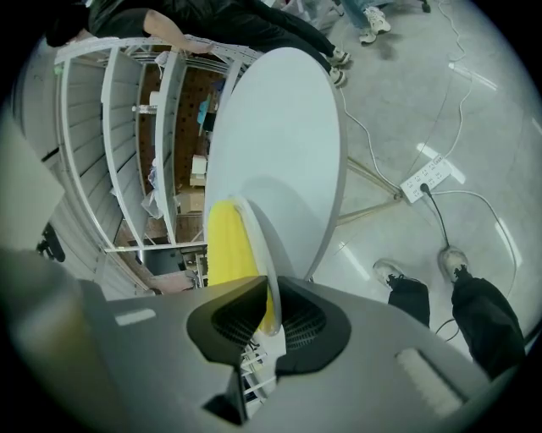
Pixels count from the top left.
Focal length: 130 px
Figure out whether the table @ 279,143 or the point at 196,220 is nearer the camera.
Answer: The table @ 279,143.
